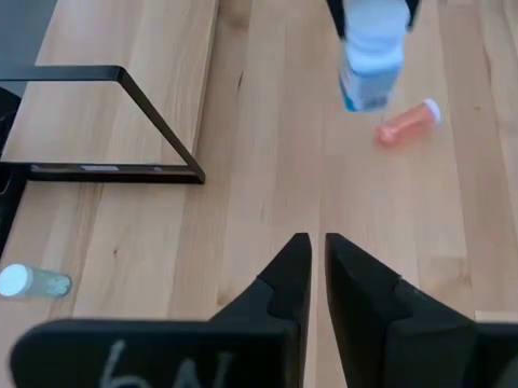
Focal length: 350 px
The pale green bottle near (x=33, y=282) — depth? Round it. about 29 cm
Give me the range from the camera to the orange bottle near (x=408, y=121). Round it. about 38 cm
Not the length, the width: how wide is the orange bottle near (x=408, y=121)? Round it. about 3 cm
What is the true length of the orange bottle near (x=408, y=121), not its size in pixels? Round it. about 8 cm
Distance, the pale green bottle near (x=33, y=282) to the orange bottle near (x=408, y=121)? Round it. about 39 cm
